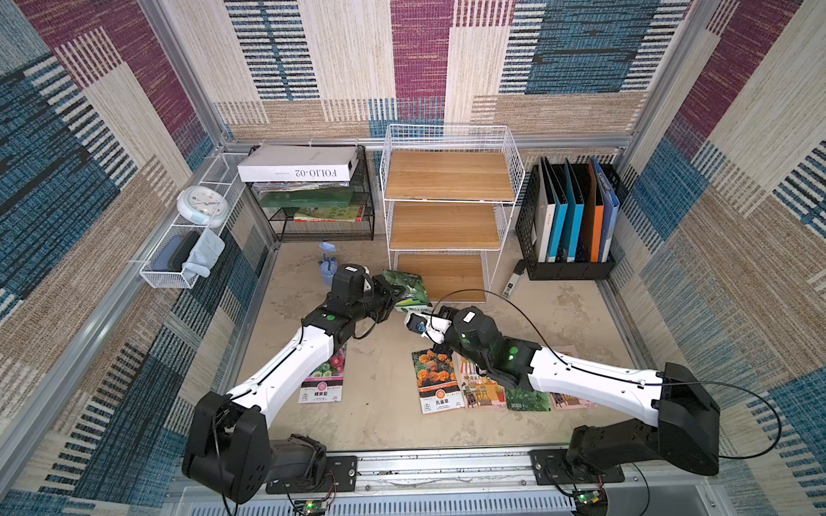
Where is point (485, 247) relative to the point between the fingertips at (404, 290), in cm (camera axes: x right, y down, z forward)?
21.2, -11.2, 2.9
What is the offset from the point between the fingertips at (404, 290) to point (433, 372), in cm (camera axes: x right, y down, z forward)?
7.5, 23.0, 7.4
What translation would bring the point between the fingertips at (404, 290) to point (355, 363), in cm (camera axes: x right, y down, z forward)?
-14.3, 21.3, 10.3
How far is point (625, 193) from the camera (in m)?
1.032
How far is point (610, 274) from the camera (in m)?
1.096
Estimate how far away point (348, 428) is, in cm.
81.8
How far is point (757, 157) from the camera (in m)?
0.627
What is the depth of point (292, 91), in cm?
85.1
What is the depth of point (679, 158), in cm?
81.7
